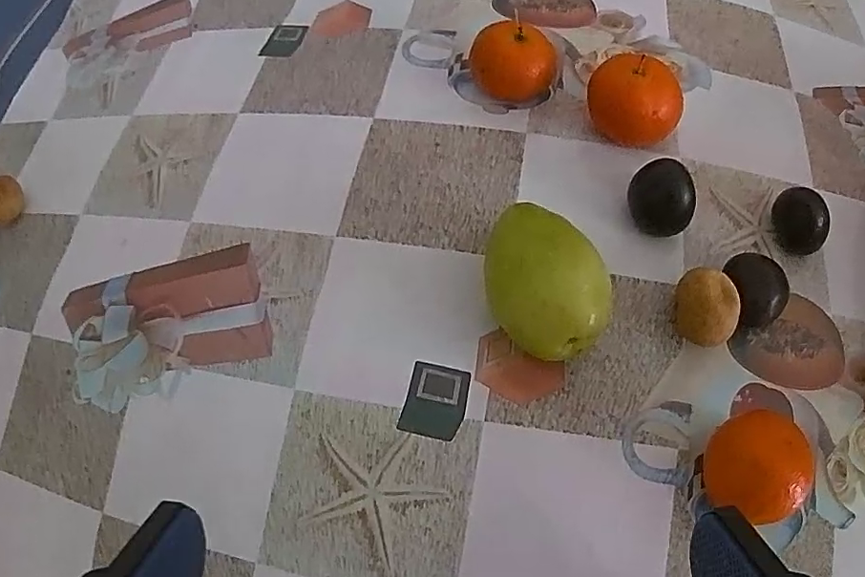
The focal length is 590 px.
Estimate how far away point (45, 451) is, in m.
0.20
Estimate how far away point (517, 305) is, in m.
0.18
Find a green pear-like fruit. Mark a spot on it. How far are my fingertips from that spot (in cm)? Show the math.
Where the fingertips would meet: at (441, 486), depth: about 13.1 cm
Green pear-like fruit: at (546, 276), depth: about 17.5 cm
Forward = object depth - fingertip depth = 17.5 - 13.1 = 4.4 cm
Right of the fingertips: about 3.2 cm
Down from the fingertips: about -5.2 cm
Straight-line distance = sqrt(forward^2 + right^2 + down^2) = sqrt(4.4^2 + 3.2^2 + (-5.2)^2) = 7.5 cm
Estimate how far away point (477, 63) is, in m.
0.23
